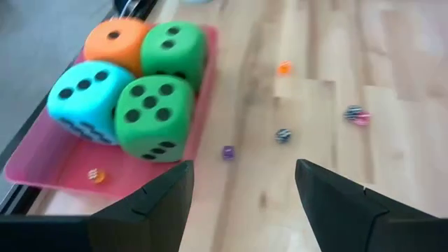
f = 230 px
From the camera's perspective, should a hand pushing the green die at (156, 100) sideways toward the gripper start on its right or left side?
Answer:
left
Which side should I shove the green die at (156, 100) from, right or left, so it slides out of the frame across the closer side edge?
Answer:
right
